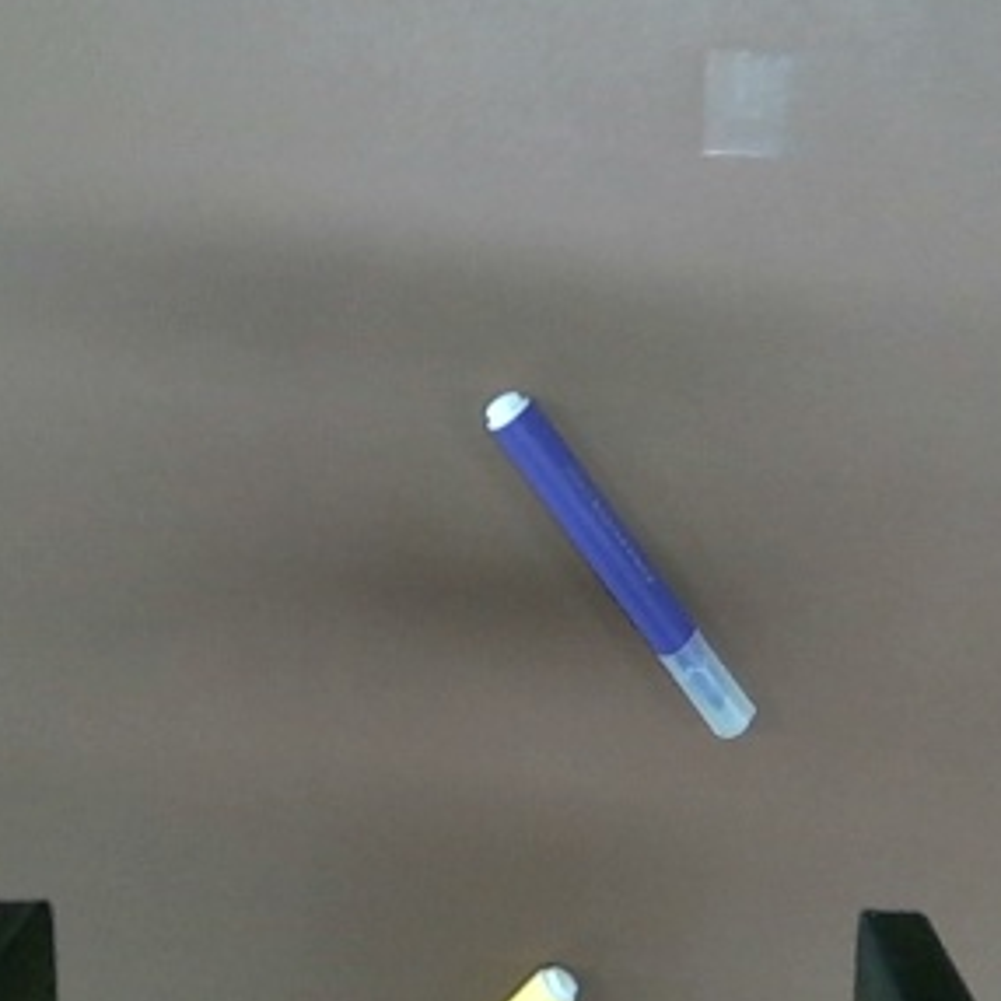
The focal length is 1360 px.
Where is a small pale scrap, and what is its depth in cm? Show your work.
Position in the image: (750, 82)
Edge pixels: (749, 50), (749, 155)
Size in pixels = 155 - 50 = 105 px
Physical size ~ 3.0 cm
Distance = focal length * physical size / size in pixels = 1360 * 3.0 / 105 = 38.9 cm
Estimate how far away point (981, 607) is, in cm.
43.7
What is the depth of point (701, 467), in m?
0.426
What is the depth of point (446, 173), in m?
0.405
